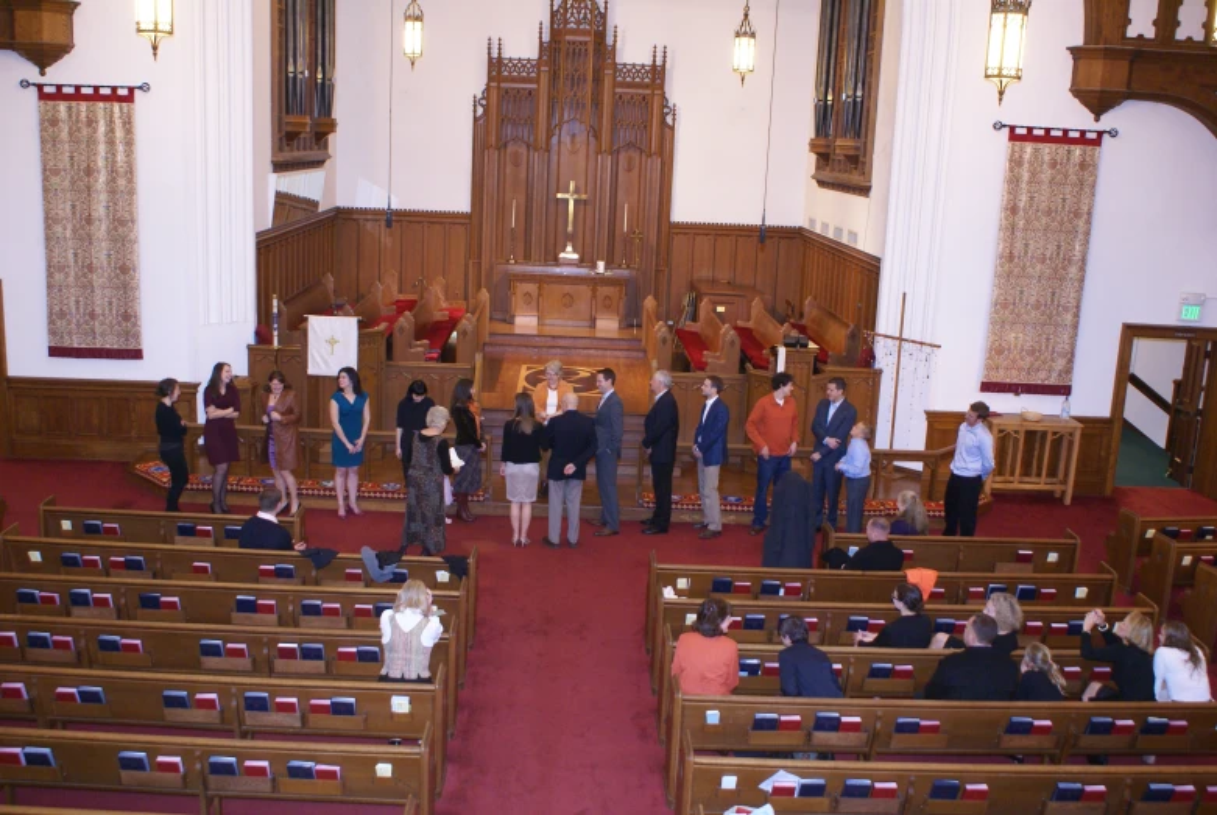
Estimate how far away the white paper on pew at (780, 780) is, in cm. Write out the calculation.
Endpoints: (758, 784), (801, 781)
Actual size ≈ 19.8 cm
Size in pixels = sqrt((801 - 758)^2 + (784 - 781)^2) = 43 px
Focal length ≈ 1170 px
Distance from the camera = focal length * actual size / size in pixels = 1170 * 19.8 / 43 = 538.7 cm
